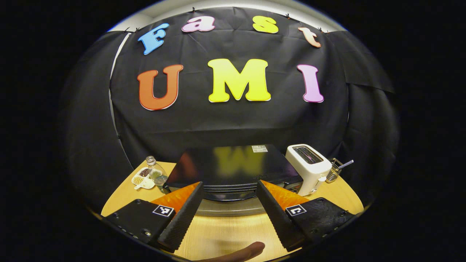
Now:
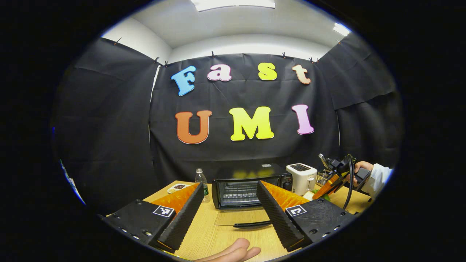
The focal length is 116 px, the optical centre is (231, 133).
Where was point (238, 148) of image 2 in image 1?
[219, 113]
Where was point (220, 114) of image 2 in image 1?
[195, 68]
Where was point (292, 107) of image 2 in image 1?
[298, 66]
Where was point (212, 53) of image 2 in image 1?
[192, 8]
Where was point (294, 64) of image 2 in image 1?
[300, 26]
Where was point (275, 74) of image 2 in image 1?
[276, 28]
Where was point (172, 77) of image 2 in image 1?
[140, 38]
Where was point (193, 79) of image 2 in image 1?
[163, 35]
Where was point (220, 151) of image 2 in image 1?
[194, 119]
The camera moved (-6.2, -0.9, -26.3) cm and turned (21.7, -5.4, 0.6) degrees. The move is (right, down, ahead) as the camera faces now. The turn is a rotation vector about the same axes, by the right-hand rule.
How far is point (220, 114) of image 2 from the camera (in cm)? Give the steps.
In image 1: (195, 68)
Lens distortion: too large to triangulate
Depth ≈ 93.1 cm
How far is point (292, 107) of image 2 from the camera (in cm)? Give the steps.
In image 1: (298, 66)
Lens distortion: too large to triangulate
Depth ≈ 87.0 cm
